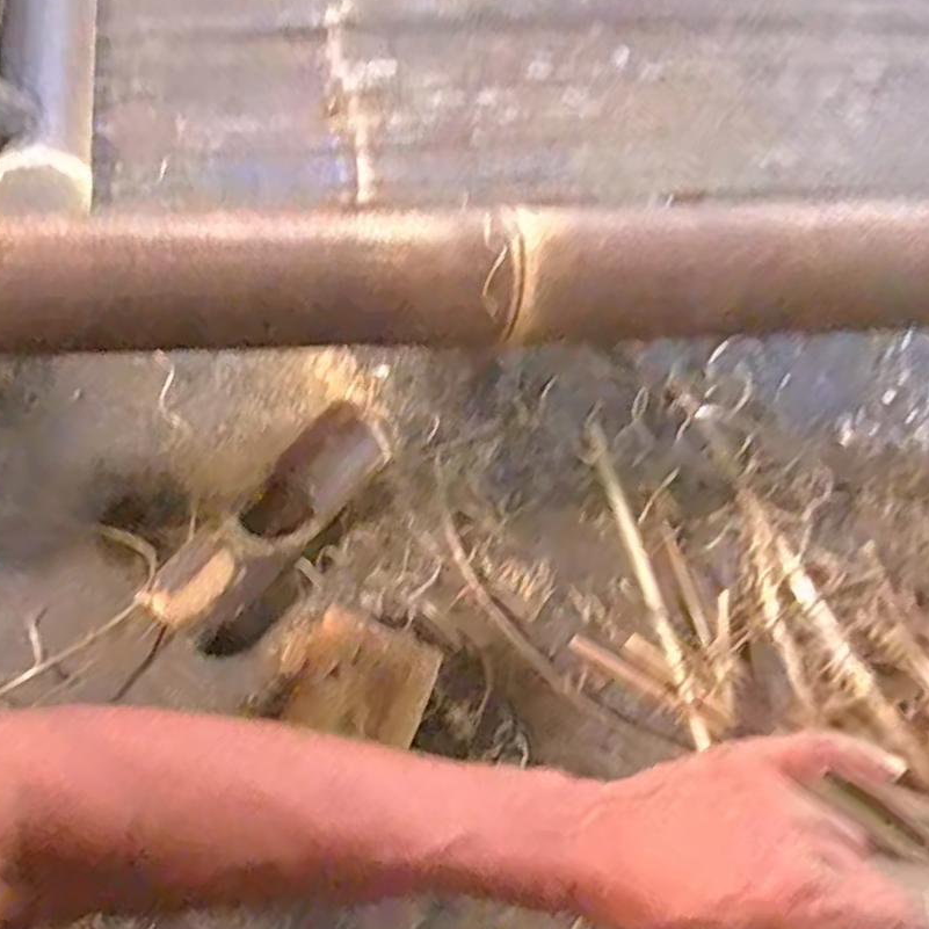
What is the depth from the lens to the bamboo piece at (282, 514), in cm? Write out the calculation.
Opposite edges: (169, 630), (377, 422)
Physical size across the line of sight ~ 28.3 cm
Size in the image = sqrt((377 - 169)**2 + (630 - 422)**2) = 294 px
Focal length ~ 790 px
Distance from the camera = focal length * physical size / size in the image = 790 * 28.3 / 294 = 76.0 cm
